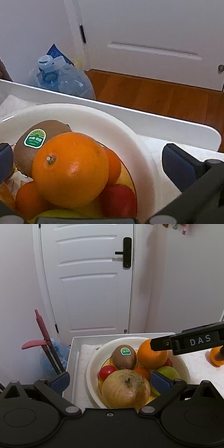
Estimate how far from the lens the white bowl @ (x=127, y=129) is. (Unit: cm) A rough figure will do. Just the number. 23
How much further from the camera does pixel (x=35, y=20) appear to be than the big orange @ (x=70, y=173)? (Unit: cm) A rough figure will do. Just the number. 83
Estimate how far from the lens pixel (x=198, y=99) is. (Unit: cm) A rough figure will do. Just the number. 124
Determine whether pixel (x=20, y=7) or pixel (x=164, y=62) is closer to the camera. pixel (x=20, y=7)
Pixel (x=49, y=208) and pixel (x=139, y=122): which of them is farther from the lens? pixel (x=139, y=122)
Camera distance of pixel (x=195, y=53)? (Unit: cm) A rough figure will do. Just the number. 113
